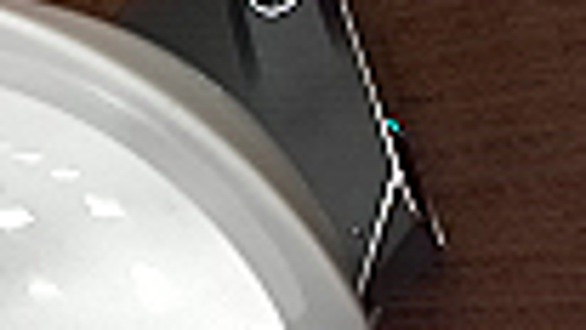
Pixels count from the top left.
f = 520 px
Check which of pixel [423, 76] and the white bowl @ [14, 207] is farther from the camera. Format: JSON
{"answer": "pixel [423, 76]"}
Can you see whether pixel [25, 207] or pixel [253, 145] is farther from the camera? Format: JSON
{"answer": "pixel [25, 207]"}
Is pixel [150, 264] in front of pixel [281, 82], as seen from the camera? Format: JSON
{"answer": true}
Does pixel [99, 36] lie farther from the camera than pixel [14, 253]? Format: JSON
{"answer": false}
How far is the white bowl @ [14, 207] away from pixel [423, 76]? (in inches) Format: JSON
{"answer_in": 25.8}
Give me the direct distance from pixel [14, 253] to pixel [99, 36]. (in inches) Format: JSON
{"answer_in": 3.3}
